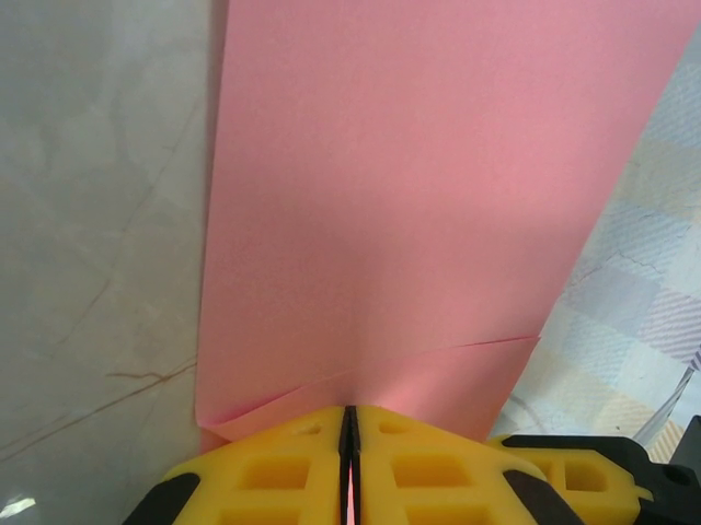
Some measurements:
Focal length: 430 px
what depth is the point at 314,266 at
Tell me briefly. It's about 2.8 inches away.
Depth estimate for the point at 459,197, please. Tell me briefly. Roughly 3.4 inches from the viewpoint.
the depth at the point at 548,475? Tell me briefly. About 4.8 inches from the camera.
Compute the depth of the point at 493,452 in camera coordinates. Tell me briefly. Somewhere near 2.7 inches.
How far back from the lens is the point at 360,443? Tell me briefly. I'd say 2.8 inches.
Between the point at 459,197 and the point at 548,475, how far is it? Tell me briefly. 3.5 inches or so.
Compute the depth of the point at 462,108 in camera coordinates. Tell me briefly. About 3.0 inches.
How far does the camera sit from the point at 253,412? Tell me briefly. Approximately 3.0 inches.
